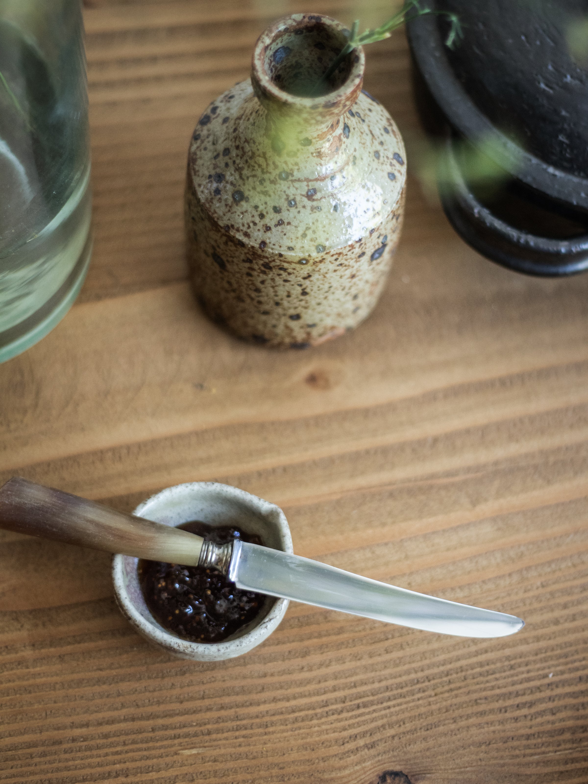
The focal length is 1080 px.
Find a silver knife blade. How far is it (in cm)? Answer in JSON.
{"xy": [359, 594], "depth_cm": 41.5}
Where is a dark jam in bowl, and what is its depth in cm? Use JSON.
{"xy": [199, 593], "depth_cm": 42.2}
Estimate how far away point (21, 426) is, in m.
0.472
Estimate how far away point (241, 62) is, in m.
0.542
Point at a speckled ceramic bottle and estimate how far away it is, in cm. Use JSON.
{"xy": [294, 193], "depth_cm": 41.2}
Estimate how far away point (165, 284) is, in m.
0.504
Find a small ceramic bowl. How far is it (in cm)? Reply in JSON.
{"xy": [211, 513], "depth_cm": 44.0}
